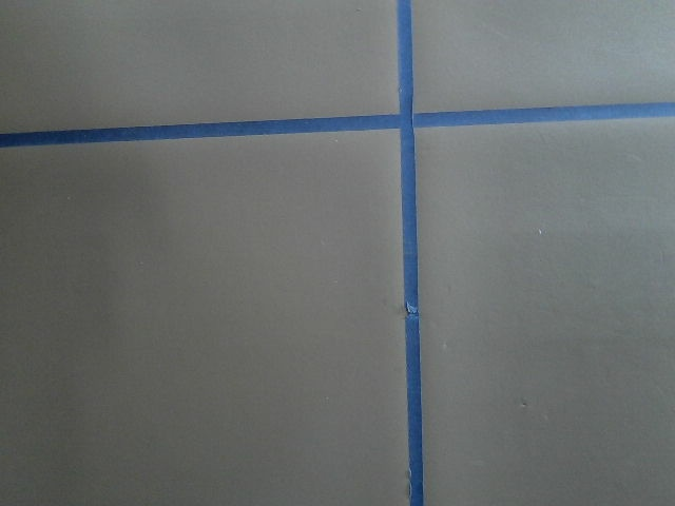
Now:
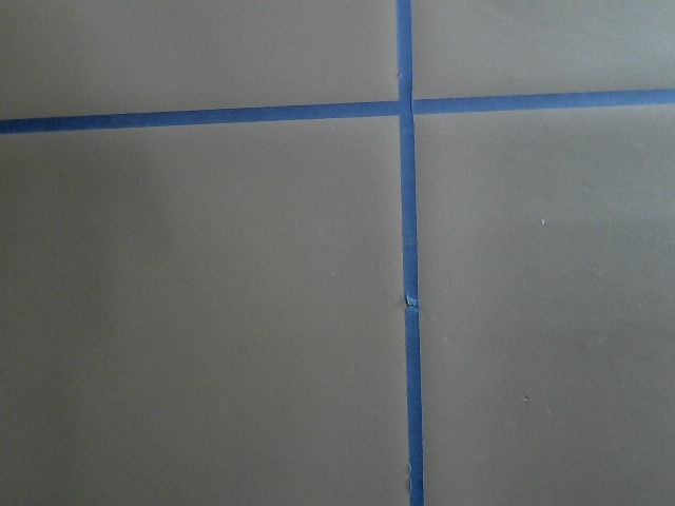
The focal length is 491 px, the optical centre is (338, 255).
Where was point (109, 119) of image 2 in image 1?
[118, 132]
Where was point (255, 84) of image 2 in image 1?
[260, 98]
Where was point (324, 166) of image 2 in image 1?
[326, 177]
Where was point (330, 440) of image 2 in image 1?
[332, 445]
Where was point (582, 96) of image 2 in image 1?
[578, 110]
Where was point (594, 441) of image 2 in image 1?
[591, 447]
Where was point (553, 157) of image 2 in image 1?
[549, 169]
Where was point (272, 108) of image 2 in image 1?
[276, 121]
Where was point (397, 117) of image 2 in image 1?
[397, 130]
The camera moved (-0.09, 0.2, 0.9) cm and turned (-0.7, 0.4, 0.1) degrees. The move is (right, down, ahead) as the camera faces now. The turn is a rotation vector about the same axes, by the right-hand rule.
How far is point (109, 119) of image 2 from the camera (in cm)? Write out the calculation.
In image 1: (118, 132)
Lens distortion: small
With the camera's turn undone = (118, 132) rotated by (0.7, -0.4, -0.1) degrees = (113, 126)
Disparity in y = 126 - 119 = 7 px, too small to triangulate
Estimated depth ≈ 34.5 cm
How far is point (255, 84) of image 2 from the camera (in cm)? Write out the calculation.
In image 1: (260, 98)
Lens distortion: small
With the camera's turn undone = (260, 98) rotated by (0.7, -0.4, -0.1) degrees = (256, 91)
Disparity in y = 91 - 84 = 7 px, too small to triangulate
Estimated depth ≈ 33.9 cm
